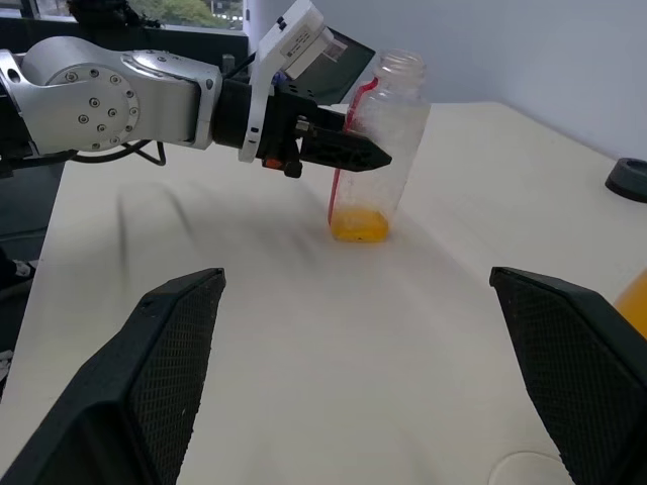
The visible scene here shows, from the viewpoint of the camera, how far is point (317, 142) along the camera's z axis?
310 millimetres

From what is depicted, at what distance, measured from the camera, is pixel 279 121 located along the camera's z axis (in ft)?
0.994

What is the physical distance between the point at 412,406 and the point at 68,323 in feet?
0.747

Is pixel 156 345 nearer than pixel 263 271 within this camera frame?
Yes

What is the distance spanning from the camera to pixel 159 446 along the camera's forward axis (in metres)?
0.065

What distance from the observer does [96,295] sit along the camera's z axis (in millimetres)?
283

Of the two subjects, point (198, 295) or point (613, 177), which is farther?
point (613, 177)

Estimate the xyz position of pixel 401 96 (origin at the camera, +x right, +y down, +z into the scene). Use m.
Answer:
(0.063, -0.113, 0.301)

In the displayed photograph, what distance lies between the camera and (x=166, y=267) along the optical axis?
31.3 centimetres

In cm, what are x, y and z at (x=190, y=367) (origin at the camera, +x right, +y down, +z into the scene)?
(-2.5, 2.4, 7.9)

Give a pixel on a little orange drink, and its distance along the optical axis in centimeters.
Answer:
[359,225], 36.9 centimeters

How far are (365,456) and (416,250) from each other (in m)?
0.202

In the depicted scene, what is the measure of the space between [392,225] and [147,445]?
35.6 cm

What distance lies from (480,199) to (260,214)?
0.856ft

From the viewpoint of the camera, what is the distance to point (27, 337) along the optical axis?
0.818ft

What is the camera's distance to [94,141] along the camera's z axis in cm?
27.0

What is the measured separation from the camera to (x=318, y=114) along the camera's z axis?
0.313m
